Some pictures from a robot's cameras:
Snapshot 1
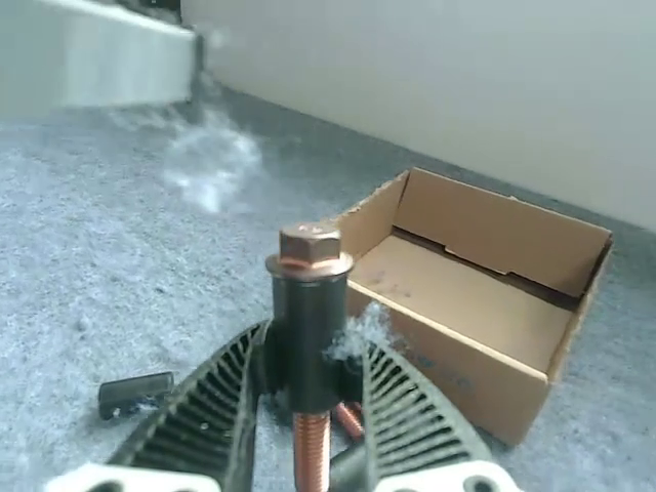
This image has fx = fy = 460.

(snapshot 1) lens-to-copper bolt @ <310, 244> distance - 3.9in
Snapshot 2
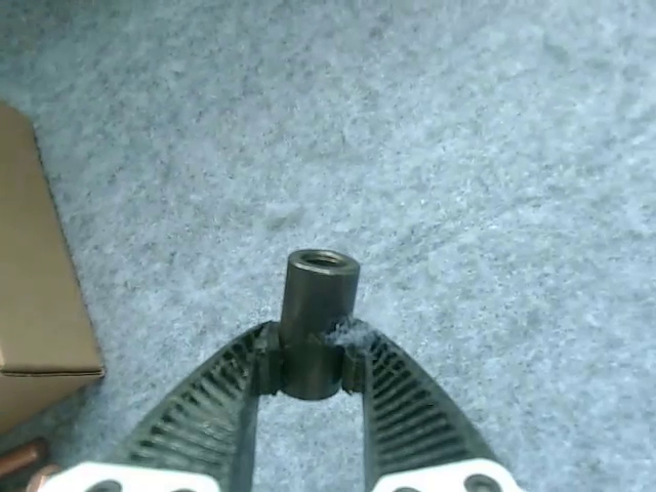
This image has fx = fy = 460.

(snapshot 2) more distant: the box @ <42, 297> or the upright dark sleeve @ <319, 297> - the box
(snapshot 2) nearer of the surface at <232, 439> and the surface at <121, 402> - the surface at <232, 439>
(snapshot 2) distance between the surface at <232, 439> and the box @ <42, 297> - 5.6in
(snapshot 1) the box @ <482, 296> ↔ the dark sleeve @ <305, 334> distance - 9.4in
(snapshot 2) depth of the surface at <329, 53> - 8.2in
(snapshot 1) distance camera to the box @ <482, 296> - 12.6in
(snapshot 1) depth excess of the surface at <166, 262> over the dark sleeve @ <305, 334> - 9.1in
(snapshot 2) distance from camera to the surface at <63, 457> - 7.6in
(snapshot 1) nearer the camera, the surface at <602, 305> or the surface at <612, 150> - the surface at <602, 305>
